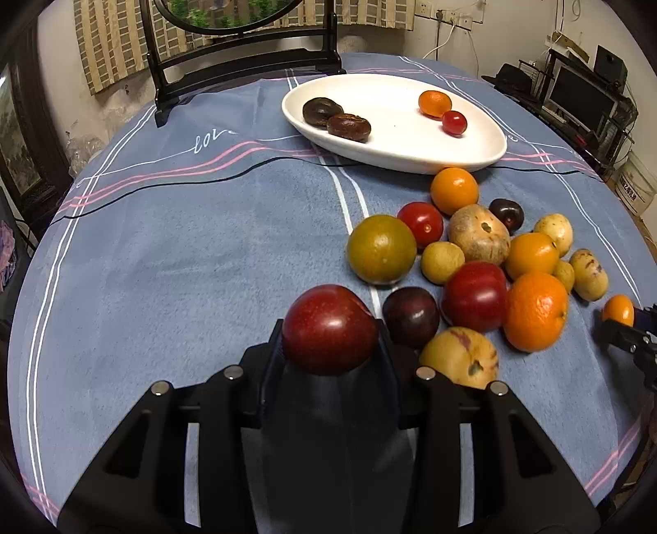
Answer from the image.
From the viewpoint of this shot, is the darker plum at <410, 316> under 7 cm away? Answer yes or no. No.
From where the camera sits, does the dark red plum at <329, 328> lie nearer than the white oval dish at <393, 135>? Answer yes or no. Yes.
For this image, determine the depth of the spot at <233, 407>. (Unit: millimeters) 62 mm.
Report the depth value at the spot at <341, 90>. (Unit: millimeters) 293 mm.
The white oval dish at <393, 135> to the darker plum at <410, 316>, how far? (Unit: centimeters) 20.6 cm.
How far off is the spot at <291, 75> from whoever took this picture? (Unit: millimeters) 415 mm.
